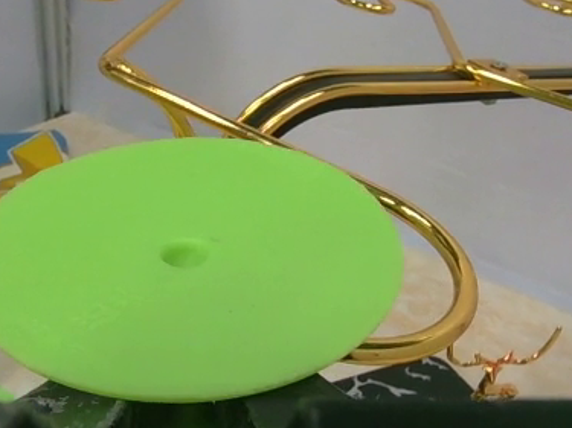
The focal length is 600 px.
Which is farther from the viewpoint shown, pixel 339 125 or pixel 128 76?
pixel 339 125

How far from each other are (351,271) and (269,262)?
0.014 metres

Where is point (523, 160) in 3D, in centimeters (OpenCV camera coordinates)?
(22.5, -5.1, 60.3)

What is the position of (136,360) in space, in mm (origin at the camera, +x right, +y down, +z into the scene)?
(-21, 21, 84)

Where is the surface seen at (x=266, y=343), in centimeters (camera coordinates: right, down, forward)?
(-0.3, 1.9, 9.0)

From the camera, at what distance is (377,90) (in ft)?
0.742

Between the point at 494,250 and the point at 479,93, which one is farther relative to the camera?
the point at 494,250

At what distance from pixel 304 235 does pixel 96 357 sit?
45 millimetres

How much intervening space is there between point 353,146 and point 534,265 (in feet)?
0.731

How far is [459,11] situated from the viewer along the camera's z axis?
58.0 cm

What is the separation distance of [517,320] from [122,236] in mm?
543

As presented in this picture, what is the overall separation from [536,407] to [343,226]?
3.08 inches

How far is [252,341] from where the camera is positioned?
90 mm

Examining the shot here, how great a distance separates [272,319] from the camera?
94mm

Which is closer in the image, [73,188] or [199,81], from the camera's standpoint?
[73,188]

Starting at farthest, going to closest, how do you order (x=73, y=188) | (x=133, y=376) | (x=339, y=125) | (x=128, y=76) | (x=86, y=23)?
(x=86, y=23)
(x=339, y=125)
(x=128, y=76)
(x=73, y=188)
(x=133, y=376)

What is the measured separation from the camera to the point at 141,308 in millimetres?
92

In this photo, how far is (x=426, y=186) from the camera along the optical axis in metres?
0.663

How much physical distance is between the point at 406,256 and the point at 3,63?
593 mm

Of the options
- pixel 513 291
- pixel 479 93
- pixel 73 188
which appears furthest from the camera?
pixel 513 291

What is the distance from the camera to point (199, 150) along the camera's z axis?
13.3cm

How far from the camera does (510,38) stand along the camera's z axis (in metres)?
0.569

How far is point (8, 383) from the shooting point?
418 millimetres
